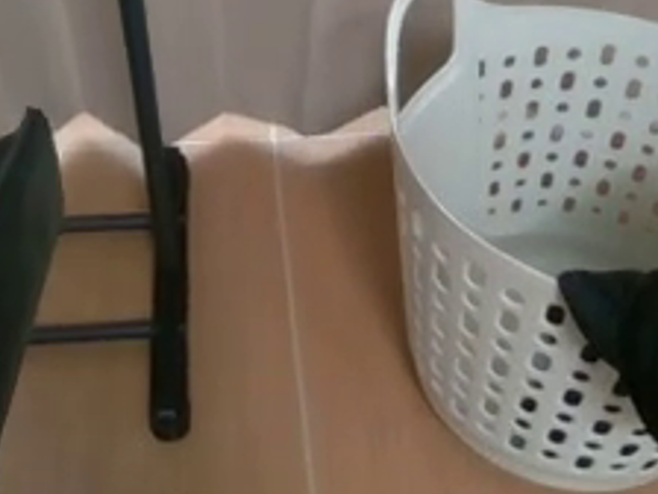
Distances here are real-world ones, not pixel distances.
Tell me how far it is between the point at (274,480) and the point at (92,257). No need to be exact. Approx. 37 centimetres
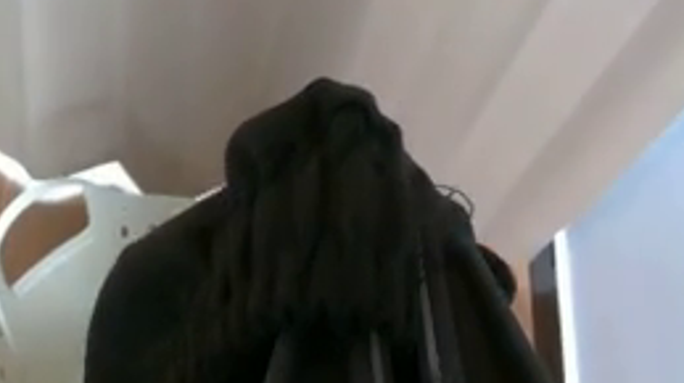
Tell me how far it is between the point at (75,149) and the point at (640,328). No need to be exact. Approx. 80 centimetres
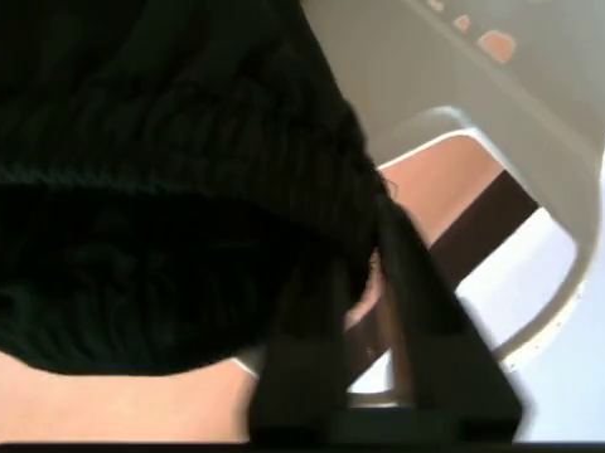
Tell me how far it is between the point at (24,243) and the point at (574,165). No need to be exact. Approx. 21 centimetres
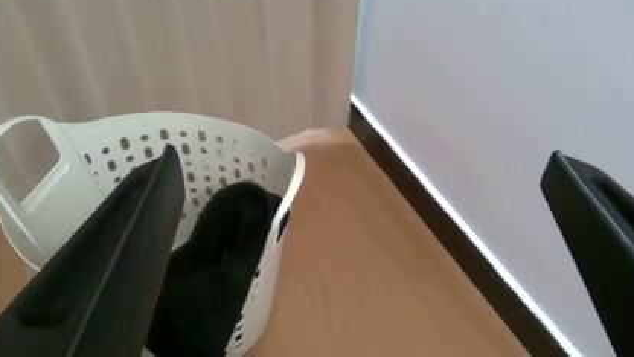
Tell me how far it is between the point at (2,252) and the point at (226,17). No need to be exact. Approx. 69 centimetres
